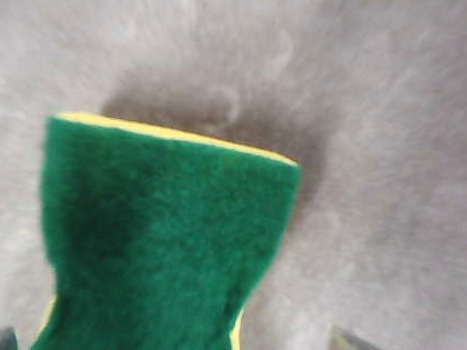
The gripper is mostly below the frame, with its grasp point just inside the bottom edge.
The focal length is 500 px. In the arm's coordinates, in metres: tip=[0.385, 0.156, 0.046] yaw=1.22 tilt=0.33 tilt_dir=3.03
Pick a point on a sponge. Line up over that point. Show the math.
Sponge: pixel (154, 313)
Spot straight below the gripper: (172, 340)
Error right in the picture ≈ -0.004 m
Error up in the picture ≈ 0.008 m
Picture right, in the arm's axes = (cos(yaw), sin(yaw)) = (cos(1.22), sin(1.22)) = (0.344, 0.939)
Picture up, in the arm's axes = (-sin(yaw), cos(yaw)) = (-0.939, 0.344)
Move = error right * picture right + error up * picture up = -0.004 * (0.344, 0.939) + 0.008 * (-0.939, 0.344) = (-0.009, -0.001) m
Goal = tip + move = (0.385, 0.156) + (-0.009, -0.001) = (0.376, 0.155) m
Length of the move = sqrt((-0.009)^2 + (-0.001)^2) = 0.009 m
Lined up to begin with (within 0.02 m)? 0.009 < 0.02, so yes
